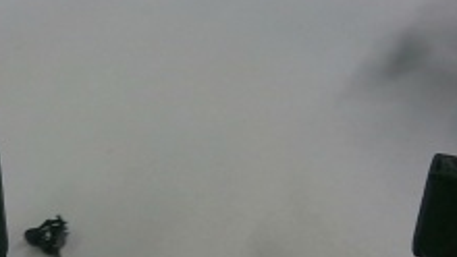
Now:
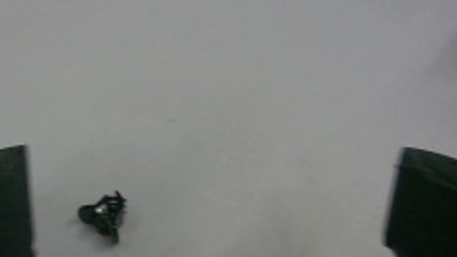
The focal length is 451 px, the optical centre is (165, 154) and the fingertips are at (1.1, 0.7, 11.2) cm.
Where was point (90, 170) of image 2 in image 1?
[36, 198]
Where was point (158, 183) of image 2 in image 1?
[100, 206]
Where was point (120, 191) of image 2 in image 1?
[61, 214]
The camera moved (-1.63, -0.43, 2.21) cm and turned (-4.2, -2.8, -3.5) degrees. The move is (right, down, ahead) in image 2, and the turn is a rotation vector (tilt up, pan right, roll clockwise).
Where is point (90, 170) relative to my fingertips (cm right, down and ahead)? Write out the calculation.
Same point in image 1: (36, 198)
Lens distortion: small
Without the rotation = (36, 198) rotated by (4.2, 2.8, 3.5) degrees = (59, 157)
Disparity in x = 59 - 90 = -31 px
Pixels from centre = 59 - 165 = -106 px
Depth = (focal length · move right - pixels from centre · move ahead) / disparity = (451 · (-1.63) - (-106) · 2.21) / (-31) = (-735.13 - (-234.26)) / (-31) = -500.87 / (-31) = 16.2 cm
Right of the camera = (x - centre x) · depth / focal length = (90 - 165) · 16.2 / 451 = -2.7 cm
Down from the camera = (y - centre y) · depth / focal length = (170 - 154) · 16.2 / 451 = 0.6 cm
From the fingertips = (right, down, depth) - fingertips = (-2.7, 0.6, 16.2) - (1.1, 0.7, 11.2) = (-3.8, -0.1, 5.0) cm
Would the fingertips close on that exact spot? no
